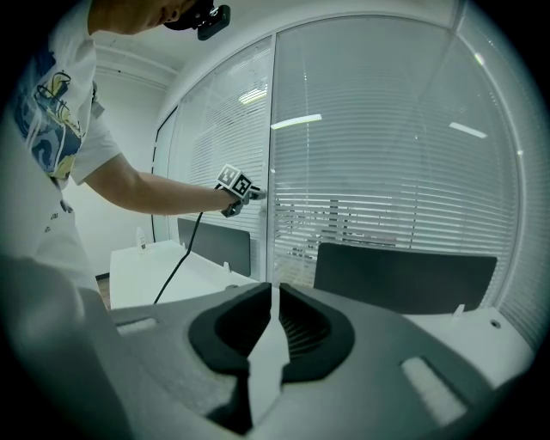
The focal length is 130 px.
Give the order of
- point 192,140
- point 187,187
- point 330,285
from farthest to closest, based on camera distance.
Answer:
point 192,140 → point 330,285 → point 187,187

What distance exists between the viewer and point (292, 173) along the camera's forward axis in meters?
0.500

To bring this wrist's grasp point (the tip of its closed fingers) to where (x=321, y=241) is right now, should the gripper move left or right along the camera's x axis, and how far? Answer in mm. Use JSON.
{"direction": "right", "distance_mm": 178}

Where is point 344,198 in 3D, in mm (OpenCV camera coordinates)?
(238, -69, 415)

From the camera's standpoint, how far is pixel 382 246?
353mm

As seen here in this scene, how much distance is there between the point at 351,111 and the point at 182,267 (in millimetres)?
1100

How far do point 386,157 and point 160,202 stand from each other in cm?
65.7

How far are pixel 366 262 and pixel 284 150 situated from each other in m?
0.517

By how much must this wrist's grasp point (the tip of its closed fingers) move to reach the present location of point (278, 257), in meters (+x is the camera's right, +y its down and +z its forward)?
(0.023, 0.113, 0.442)

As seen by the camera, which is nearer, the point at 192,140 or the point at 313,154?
the point at 313,154

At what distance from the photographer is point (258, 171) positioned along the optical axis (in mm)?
568

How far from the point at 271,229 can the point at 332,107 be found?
55.9cm

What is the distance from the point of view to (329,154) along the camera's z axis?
424mm

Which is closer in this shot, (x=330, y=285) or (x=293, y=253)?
(x=330, y=285)

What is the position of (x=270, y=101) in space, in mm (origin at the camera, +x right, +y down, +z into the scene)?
(-23, -562, 497)

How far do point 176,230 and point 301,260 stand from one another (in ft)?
3.656

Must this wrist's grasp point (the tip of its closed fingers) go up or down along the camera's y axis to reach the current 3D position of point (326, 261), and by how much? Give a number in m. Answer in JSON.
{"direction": "down", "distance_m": 0.093}

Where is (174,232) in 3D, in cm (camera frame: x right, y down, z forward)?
(-95.2, 12.7, 104.2)

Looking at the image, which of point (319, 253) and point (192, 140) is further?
point (192, 140)

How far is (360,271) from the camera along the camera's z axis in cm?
36.0

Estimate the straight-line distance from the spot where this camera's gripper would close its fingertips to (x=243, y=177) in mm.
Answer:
318

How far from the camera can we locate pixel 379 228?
0.361m

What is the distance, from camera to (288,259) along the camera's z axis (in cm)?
52.9

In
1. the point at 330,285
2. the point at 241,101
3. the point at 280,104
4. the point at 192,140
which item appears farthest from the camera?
the point at 192,140

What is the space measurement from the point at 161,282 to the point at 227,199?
548 mm

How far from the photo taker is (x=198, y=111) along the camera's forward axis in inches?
31.81

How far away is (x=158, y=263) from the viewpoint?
62.3cm
